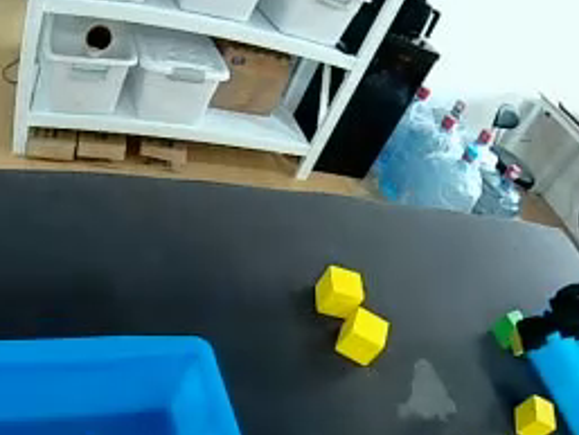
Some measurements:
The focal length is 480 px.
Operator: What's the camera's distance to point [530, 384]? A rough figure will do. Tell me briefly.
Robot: Along the camera's viewing axis, point [530, 384] is 0.5m out.
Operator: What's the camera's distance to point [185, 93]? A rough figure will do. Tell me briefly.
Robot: Along the camera's viewing axis, point [185, 93] is 1.5m out.
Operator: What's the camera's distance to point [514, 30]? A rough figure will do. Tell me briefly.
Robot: Along the camera's viewing axis, point [514, 30] is 2.4m out.
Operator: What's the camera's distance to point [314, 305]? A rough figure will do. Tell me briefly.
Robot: Along the camera's viewing axis, point [314, 305] is 0.4m out.
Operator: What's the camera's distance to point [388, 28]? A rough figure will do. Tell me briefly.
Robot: Along the camera's viewing axis, point [388, 28] is 1.7m out.
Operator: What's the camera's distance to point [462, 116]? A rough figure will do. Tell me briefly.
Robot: Along the camera's viewing axis, point [462, 116] is 2.7m out.
